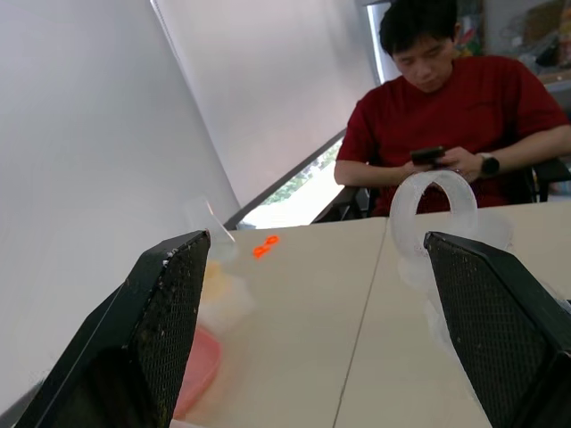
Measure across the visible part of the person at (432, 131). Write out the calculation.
Actual size ≈ 48.3 cm
Edge pixels: (378, 191), (501, 56)
Size in pixels = √((501 − 378)² + (191 − 56)²) = 183 px
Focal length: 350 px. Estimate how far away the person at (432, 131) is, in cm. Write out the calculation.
Distance = focal length × actual size ÷ size in pixels = 350 × 48.3 ÷ 183 = 92.4 cm
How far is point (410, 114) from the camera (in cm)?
98.8
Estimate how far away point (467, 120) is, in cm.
93.3
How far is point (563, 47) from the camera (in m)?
1.230
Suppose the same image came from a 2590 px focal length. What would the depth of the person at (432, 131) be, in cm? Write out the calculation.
Distance = focal length × actual size ÷ size in pixels = 2590 × 48.3 ÷ 183 = 683.6 cm
